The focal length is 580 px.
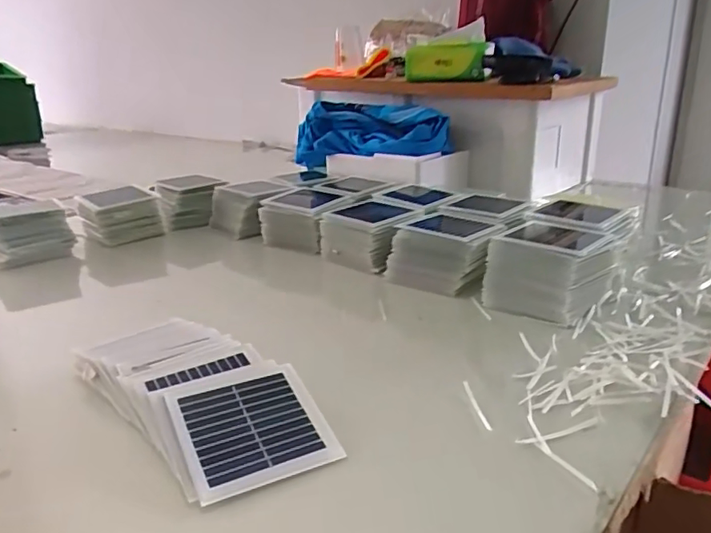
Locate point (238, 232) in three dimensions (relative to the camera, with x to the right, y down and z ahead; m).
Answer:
(-0.173, -0.050, 0.847)

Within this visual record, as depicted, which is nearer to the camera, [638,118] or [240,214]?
[240,214]

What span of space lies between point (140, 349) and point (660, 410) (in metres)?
0.41

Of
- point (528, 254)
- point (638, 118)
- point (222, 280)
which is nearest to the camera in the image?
point (528, 254)

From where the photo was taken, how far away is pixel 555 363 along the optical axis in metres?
0.48

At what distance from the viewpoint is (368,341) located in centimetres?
66.4

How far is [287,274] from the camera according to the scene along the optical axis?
82.8cm

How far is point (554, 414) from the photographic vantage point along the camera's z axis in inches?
16.52

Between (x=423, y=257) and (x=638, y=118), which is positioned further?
(x=638, y=118)

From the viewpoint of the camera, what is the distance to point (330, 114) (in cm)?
104.6

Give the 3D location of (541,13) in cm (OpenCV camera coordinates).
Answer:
(37.4, -50.9, 115.5)

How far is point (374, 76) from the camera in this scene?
1.13 meters

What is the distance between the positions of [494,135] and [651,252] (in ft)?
1.08

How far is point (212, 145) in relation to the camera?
2131 millimetres

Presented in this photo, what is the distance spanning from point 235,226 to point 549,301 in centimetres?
47.1

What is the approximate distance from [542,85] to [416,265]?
0.41 meters

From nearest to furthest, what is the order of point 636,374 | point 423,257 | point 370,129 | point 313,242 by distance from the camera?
point 636,374 < point 423,257 < point 313,242 < point 370,129

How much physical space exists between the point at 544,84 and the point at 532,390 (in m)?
0.58

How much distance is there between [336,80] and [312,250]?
492 millimetres

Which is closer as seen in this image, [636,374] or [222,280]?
[636,374]

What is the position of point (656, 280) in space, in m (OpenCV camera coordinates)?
(0.350, 0.016, 0.669)

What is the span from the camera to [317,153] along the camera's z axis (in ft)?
3.38

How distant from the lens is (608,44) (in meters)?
1.17
